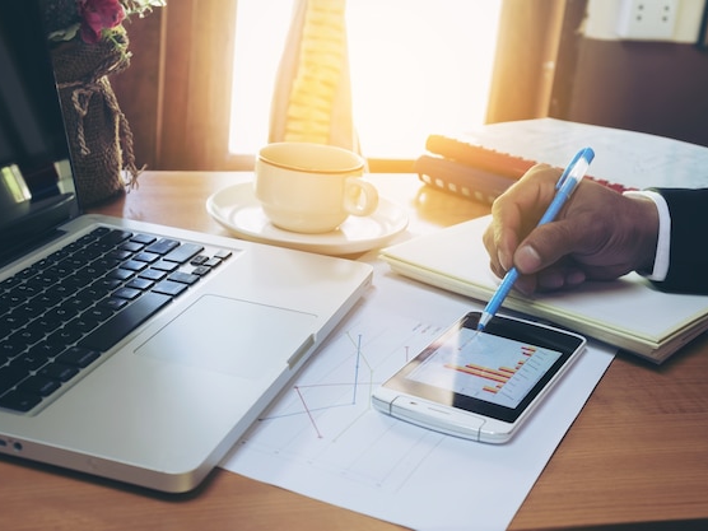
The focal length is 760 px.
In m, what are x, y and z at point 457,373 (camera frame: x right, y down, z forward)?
(0.08, 0.08, 0.57)

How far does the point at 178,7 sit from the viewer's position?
143 centimetres

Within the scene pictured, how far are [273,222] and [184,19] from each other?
2.47ft

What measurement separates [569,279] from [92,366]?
45 centimetres

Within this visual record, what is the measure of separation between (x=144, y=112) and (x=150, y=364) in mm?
1018

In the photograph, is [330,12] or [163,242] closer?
[163,242]

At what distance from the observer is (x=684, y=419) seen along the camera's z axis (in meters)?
0.57

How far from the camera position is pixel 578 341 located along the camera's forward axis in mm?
642

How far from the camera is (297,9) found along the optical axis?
4.75 ft

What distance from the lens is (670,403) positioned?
23.4 inches

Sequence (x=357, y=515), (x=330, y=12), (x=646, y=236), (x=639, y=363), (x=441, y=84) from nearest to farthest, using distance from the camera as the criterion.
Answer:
(x=357, y=515) < (x=639, y=363) < (x=646, y=236) < (x=330, y=12) < (x=441, y=84)

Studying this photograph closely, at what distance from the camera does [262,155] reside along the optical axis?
85 cm

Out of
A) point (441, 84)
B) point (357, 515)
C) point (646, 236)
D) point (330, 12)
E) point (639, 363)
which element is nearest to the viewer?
point (357, 515)

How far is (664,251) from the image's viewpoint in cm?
76

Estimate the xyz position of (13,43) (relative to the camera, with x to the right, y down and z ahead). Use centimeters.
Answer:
(-32, -21, 73)

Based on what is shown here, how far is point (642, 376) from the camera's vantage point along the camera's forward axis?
0.63 m

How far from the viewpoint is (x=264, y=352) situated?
0.57m

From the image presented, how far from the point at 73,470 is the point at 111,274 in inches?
9.5

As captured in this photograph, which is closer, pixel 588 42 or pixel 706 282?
pixel 706 282

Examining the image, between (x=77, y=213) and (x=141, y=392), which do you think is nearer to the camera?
(x=141, y=392)

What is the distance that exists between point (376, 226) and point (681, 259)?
1.11ft

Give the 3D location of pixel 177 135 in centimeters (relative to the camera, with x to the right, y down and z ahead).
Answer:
(-35, -26, 151)

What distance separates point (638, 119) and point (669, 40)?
171 mm
